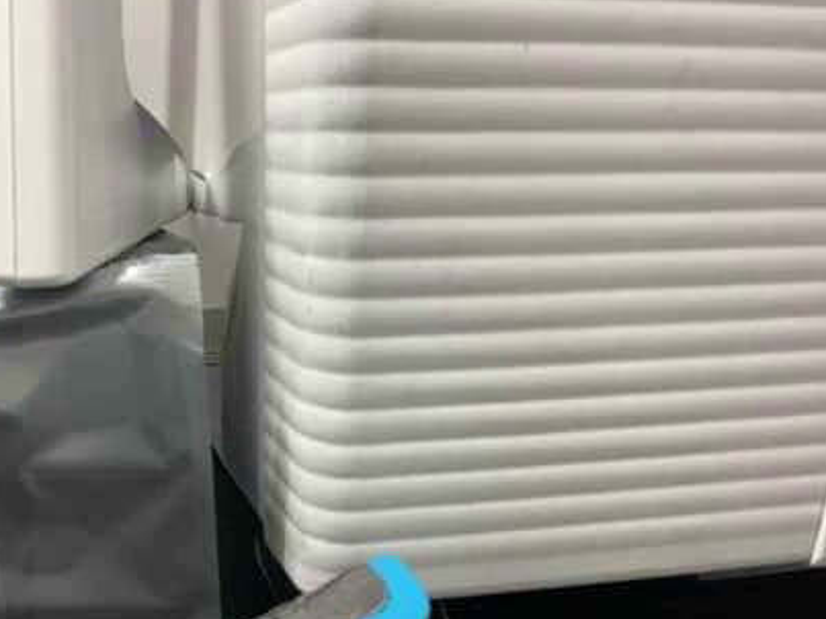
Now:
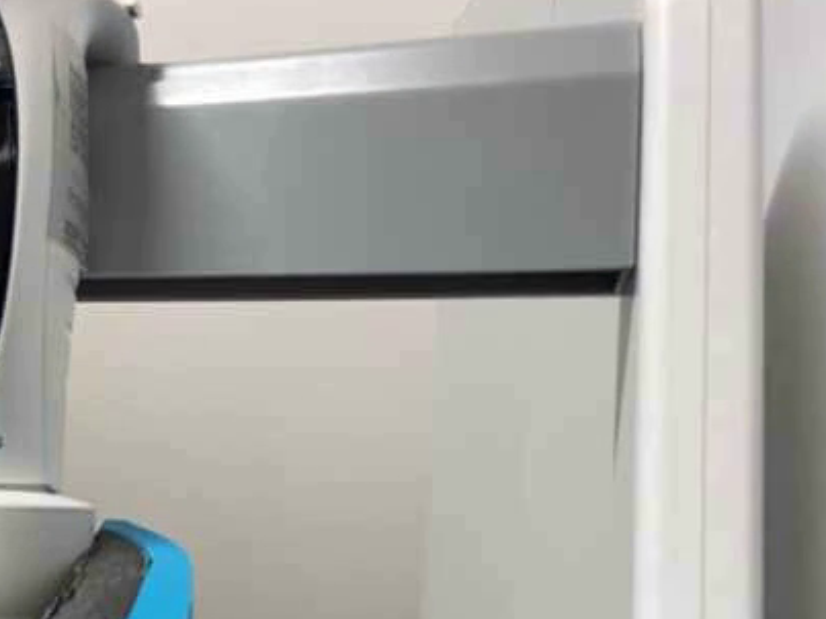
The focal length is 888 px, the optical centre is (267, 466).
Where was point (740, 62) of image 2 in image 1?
out of view
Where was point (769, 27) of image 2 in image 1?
out of view
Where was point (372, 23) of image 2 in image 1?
out of view
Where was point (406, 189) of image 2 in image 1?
out of view
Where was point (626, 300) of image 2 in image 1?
out of view
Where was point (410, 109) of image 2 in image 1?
out of view
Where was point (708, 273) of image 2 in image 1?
out of view
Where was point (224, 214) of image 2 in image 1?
out of view
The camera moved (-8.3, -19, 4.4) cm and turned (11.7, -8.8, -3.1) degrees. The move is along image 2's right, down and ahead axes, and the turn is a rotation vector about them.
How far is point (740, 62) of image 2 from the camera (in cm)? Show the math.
Same point in image 1: out of view, so can't triangulate
Depth by eye: about 16.3 cm
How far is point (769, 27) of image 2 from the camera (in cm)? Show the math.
Same point in image 1: out of view, so can't triangulate
Depth by eye: about 20.2 cm
